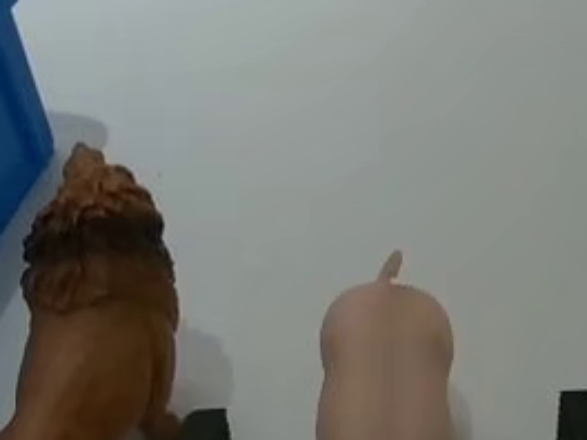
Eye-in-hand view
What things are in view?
Toy lion, pale pink toy animal, part of a blue object, black gripper tips, white surface.
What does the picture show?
A brown maned toy lion and a pale pink toy animal with a small tail lie on a white surface, with part of a blue object at the left edge and dark gripper tips at the bottom.
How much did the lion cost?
Can't tell from the photo.
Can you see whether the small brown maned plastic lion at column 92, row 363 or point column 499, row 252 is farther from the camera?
point column 499, row 252
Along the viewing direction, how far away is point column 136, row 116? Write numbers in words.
thirty-three centimetres
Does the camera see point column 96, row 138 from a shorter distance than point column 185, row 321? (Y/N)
N
